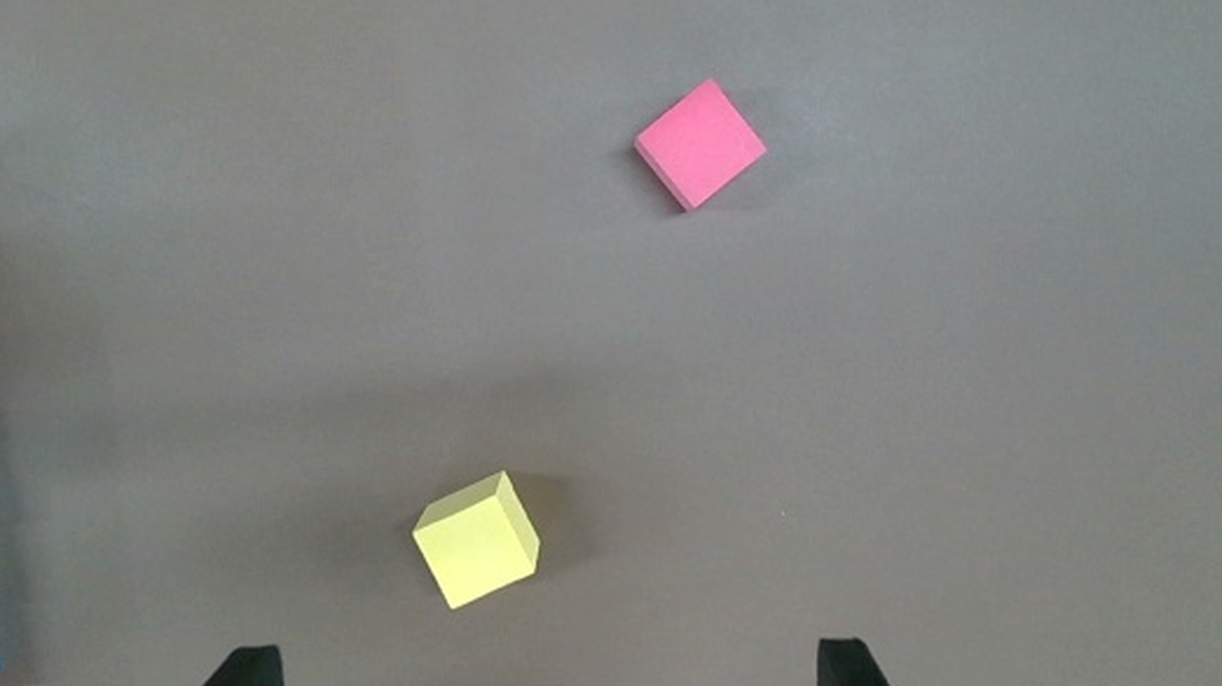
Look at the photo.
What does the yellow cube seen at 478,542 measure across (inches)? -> 2.8
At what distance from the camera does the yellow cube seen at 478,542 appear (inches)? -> 23.6
